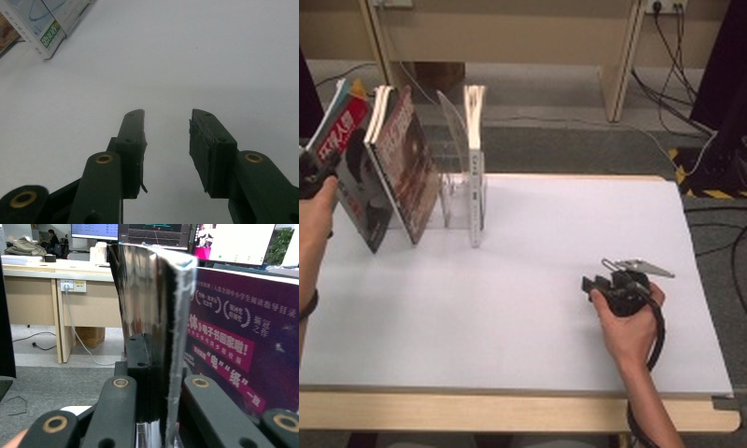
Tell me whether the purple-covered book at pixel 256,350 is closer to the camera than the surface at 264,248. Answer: Yes
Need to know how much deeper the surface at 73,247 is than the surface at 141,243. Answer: Estimated 7.4 ft.
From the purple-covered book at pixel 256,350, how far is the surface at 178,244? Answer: Approximately 5.8 ft.
